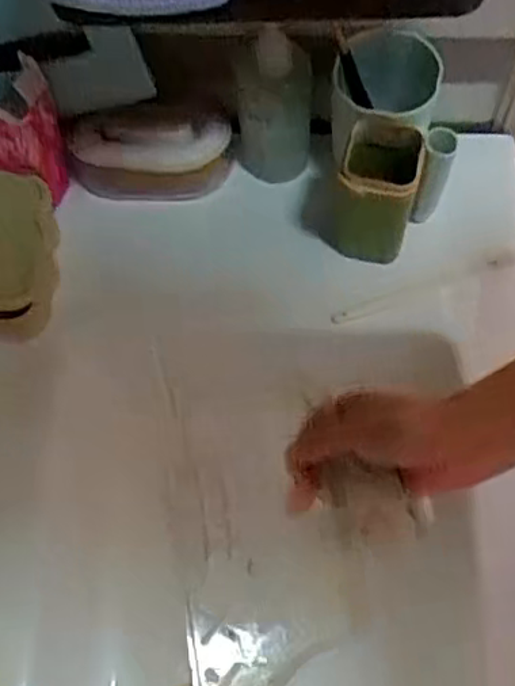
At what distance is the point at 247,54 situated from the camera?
1.869 ft

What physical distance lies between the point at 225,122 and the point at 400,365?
240mm

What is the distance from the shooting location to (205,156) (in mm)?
620

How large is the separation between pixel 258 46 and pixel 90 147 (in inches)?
6.26

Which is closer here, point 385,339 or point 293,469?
point 293,469

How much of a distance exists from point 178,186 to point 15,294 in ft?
0.522

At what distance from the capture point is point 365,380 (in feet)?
2.034

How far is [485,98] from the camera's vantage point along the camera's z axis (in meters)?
0.643

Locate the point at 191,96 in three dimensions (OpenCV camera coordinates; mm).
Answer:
(-51, -191, 618)

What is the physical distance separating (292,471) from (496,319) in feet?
0.737

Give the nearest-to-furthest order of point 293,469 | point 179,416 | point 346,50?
point 293,469
point 346,50
point 179,416

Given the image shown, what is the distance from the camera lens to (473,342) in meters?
0.606

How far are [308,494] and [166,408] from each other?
0.587 ft

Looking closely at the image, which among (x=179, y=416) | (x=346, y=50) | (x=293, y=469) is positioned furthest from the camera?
(x=179, y=416)

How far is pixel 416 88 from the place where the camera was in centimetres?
63.0

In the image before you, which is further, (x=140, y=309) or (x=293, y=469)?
(x=140, y=309)

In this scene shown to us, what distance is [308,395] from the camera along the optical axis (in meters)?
0.624

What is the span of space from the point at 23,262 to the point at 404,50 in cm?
32.8

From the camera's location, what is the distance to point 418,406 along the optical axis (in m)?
0.459

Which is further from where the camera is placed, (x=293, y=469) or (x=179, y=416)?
(x=179, y=416)

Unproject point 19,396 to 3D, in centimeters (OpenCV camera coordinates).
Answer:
(-19.1, 4.4, 62.9)

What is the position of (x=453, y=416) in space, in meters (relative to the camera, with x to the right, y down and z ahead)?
(0.113, 0.043, 0.435)

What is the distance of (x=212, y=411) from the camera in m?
0.632
